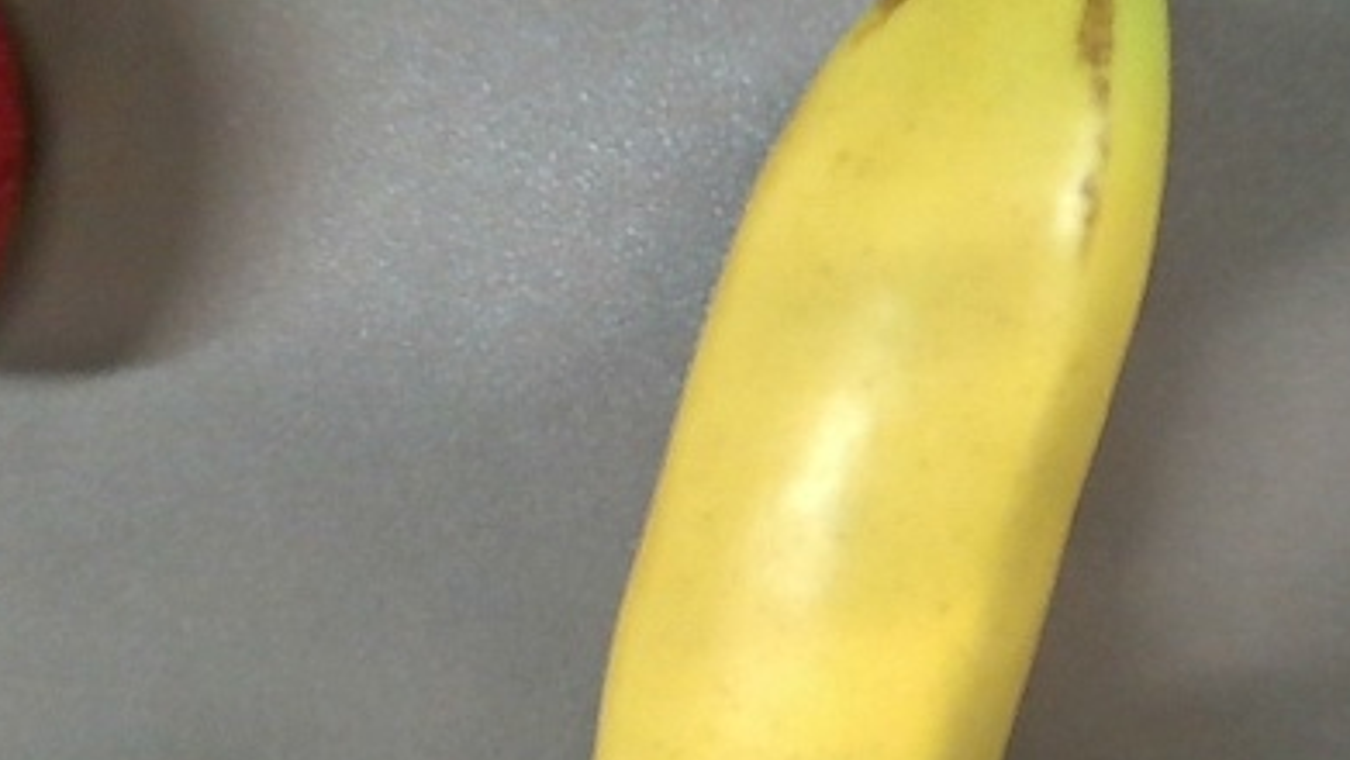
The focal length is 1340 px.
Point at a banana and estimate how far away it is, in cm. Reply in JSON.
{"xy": [940, 260], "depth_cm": 11.1}
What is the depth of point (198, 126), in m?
0.17
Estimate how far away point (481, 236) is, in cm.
16.4
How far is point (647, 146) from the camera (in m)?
0.16
